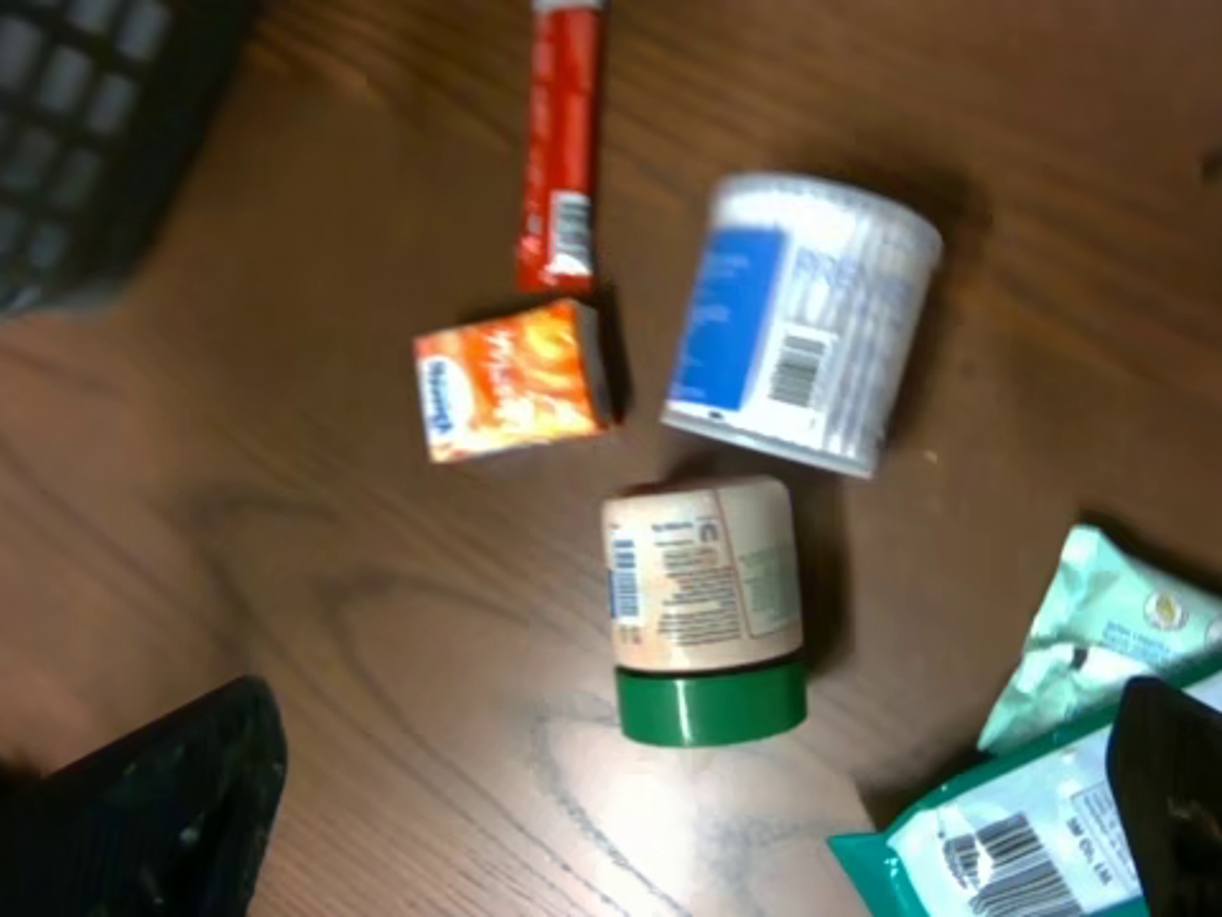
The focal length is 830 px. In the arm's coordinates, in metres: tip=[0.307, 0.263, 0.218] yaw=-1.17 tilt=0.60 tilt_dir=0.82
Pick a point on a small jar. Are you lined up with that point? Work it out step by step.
Small jar: pixel (701, 536)
Going straight down, the gripper lands at: (850, 611)
Gap right in the image ≈ -0.041 m
Gap up in the image ≈ 0.027 m
Image right, in the arm's axes = (cos(yaw), sin(yaw)) = (cos(-1.17), sin(-1.17)) = (0.390, -0.921)
Image up, in the arm's axes = (-sin(yaw), cos(yaw)) = (0.921, 0.390)
Move = gap right × image right + gap up × image up = -0.041 × (0.390, -0.921) + 0.027 × (0.921, 0.390) = (0.009, 0.048) m
Target = tip + move = (0.307, 0.263) + (0.009, 0.048) = (0.316, 0.311) m
Distance to move = √(0.009² + 0.048²) = 0.049 m
Lined up (within 0.02 m)? 0.049 ≥ 0.02, so no
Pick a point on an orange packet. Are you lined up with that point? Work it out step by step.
Orange packet: pixel (515, 390)
Going straight down, the gripper lands at: (850, 611)
Gap right in the image ≈ -0.123 m
Gap up in the image ≈ 0.084 m
Image right, in the arm's axes = (cos(yaw), sin(yaw)) = (cos(-1.17), sin(-1.17)) = (0.390, -0.921)
Image up, in the arm's axes = (-sin(yaw), cos(yaw)) = (0.921, 0.390)
Move = gap right × image right + gap up × image up = -0.123 × (0.390, -0.921) + 0.084 × (0.921, 0.390) = (0.029, 0.146) m
Target = tip + move = (0.307, 0.263) + (0.029, 0.146) = (0.336, 0.409) m
Distance to move = √(0.029² + 0.146²) = 0.149 m
Lined up (within 0.02 m)? 0.149 ≥ 0.02, so no
